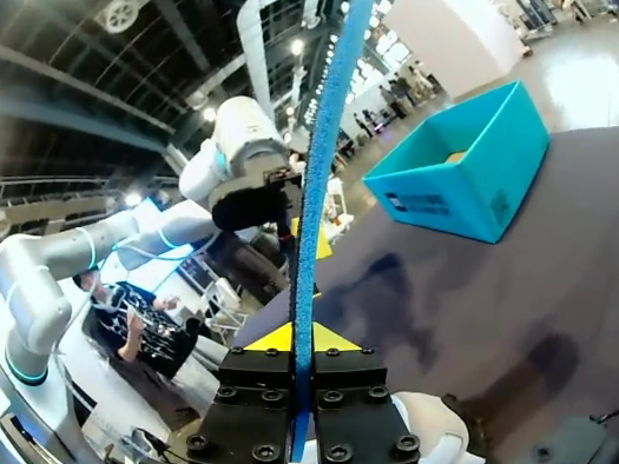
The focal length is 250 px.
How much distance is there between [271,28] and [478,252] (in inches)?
271.81

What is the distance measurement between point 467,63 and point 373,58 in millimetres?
3294

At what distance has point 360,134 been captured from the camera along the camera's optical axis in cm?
697.1

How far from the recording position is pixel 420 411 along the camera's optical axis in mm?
115

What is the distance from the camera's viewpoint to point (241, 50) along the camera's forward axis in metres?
4.71

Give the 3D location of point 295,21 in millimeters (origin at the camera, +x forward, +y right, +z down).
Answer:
(4931, -346, -5705)

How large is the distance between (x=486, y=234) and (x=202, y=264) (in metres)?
4.24

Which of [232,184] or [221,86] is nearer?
[232,184]

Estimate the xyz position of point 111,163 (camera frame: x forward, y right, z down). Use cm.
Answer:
(430.0, -464.1, -163.5)

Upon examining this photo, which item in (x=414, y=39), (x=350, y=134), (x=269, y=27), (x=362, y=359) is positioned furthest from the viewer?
(x=350, y=134)

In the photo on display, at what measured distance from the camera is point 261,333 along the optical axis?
68.4 cm

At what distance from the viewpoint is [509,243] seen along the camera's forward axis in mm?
271

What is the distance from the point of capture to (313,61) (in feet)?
22.53

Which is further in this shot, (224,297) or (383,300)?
(224,297)

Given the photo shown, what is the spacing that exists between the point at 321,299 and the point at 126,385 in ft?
9.63

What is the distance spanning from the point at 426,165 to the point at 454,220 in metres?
0.34

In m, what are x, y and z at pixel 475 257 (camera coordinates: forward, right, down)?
(0.313, 0.251, 0.038)

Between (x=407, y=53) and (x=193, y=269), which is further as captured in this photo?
(x=407, y=53)

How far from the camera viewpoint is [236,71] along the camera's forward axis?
5.27 meters

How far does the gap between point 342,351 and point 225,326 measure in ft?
11.30

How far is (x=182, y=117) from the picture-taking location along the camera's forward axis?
5614 mm

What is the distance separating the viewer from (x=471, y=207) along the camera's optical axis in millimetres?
301

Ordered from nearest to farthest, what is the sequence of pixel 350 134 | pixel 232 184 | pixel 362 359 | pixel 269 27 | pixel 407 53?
1. pixel 362 359
2. pixel 232 184
3. pixel 269 27
4. pixel 407 53
5. pixel 350 134
